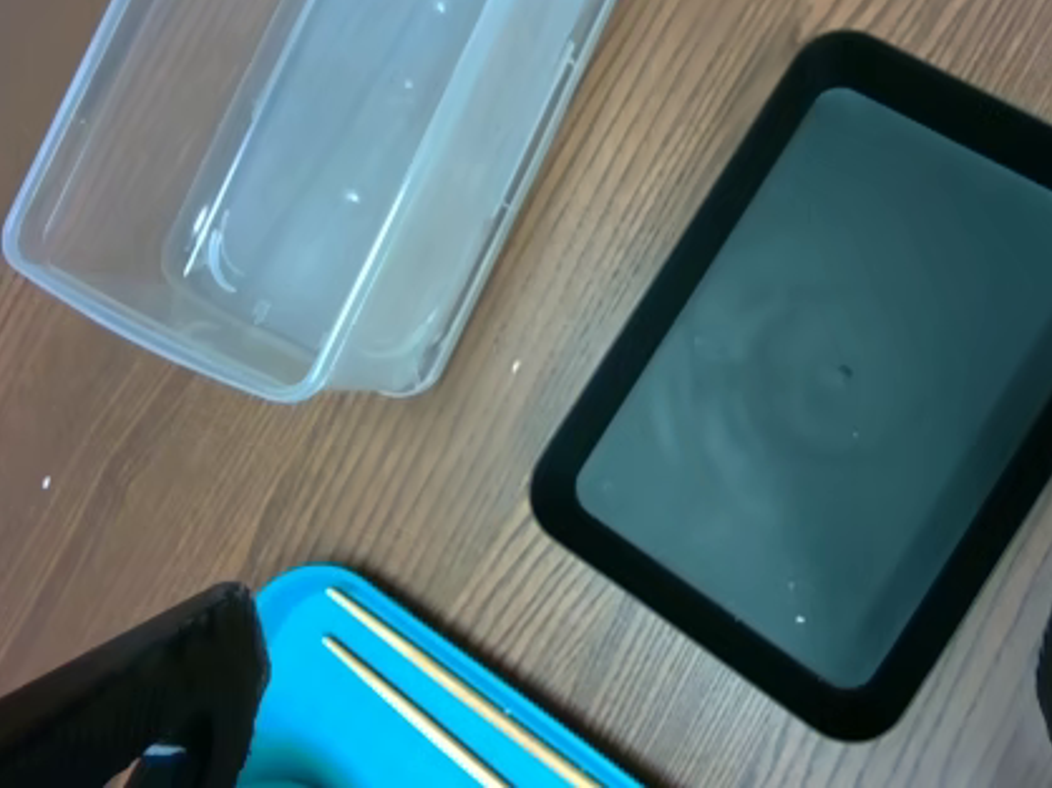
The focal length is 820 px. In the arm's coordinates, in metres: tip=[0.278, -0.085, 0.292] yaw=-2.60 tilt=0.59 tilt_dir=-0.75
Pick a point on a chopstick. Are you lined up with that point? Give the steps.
Chopstick: pixel (366, 620)
Going straight down, the gripper lands at: (764, 491)
Gap right in the picture ≈ -0.202 m
Gap up in the picture ≈ -0.068 m
Picture right, in the arm's axes = (cos(yaw), sin(yaw)) = (cos(-2.60), sin(-2.60)) = (-0.857, -0.516)
Picture up, in the arm's axes = (-sin(yaw), cos(yaw)) = (0.516, -0.857)
Move = gap right × picture right + gap up × picture up = -0.202 × (-0.857, -0.516) + (-0.068) × (0.516, -0.857) = (0.138, 0.163) m
Goal = tip + move = (0.278, -0.085) + (0.138, 0.163) = (0.416, 0.078) m
Length of the move = √(0.138² + 0.163²) = 0.214 m
Lined up (within 0.02 m)? 0.214 ≥ 0.02, so no
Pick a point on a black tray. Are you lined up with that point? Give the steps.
Black tray: pixel (892, 318)
Going straight down, the gripper lands at: (764, 491)
Gap right in the picture ≈ 0.061 m
Gap up in the picture ≈ 0.081 m
Picture right, in the arm's axes = (cos(yaw), sin(yaw)) = (cos(-2.60), sin(-2.60)) = (-0.857, -0.516)
Picture up, in the arm's axes = (-sin(yaw), cos(yaw)) = (0.516, -0.857)
Move = gap right × picture right + gap up × picture up = 0.061 × (-0.857, -0.516) + 0.081 × (0.516, -0.857) = (-0.010, -0.101) m
Goal = tip + move = (0.278, -0.085) + (-0.010, -0.101) = (0.268, -0.186) m
Length of the move = √((-0.010)² + (-0.101)²) = 0.101 m
Lined up (within 0.02 m)? 0.101 ≥ 0.02, so no
